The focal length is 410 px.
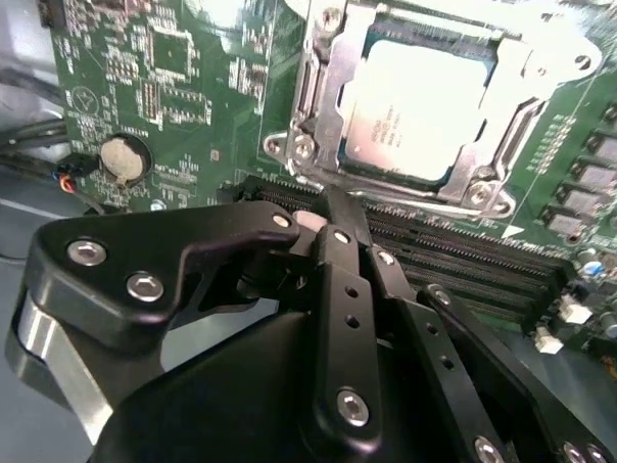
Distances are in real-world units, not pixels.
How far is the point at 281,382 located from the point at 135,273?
3.3 centimetres

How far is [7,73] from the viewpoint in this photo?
0.190 metres

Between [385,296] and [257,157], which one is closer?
[385,296]

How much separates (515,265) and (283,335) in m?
0.131

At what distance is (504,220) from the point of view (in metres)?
0.164

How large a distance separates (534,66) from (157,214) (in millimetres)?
122

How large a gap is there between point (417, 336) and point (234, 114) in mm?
115

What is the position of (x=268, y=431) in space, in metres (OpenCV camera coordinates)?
(-0.006, 0.031, 0.062)

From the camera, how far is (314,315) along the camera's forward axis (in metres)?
0.087

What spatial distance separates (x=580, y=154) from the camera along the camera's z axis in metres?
0.144

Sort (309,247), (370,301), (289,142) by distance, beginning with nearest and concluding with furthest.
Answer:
(370,301)
(309,247)
(289,142)

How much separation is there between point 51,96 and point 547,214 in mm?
226

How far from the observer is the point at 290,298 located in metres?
0.112

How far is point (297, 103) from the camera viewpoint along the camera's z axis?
14.9 cm

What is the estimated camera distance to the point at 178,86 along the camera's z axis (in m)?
0.161

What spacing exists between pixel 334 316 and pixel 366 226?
66 mm

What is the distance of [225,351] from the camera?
0.073m

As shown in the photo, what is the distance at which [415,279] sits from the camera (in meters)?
0.188

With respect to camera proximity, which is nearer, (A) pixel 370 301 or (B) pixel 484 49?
(A) pixel 370 301

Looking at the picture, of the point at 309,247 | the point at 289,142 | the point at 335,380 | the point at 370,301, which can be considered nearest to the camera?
the point at 335,380

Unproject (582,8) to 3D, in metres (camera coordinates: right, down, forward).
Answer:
(0.082, -0.067, 0.120)

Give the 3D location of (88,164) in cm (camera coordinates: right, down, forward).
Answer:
(-10.1, -3.1, 18.5)

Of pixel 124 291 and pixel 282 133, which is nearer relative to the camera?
pixel 124 291
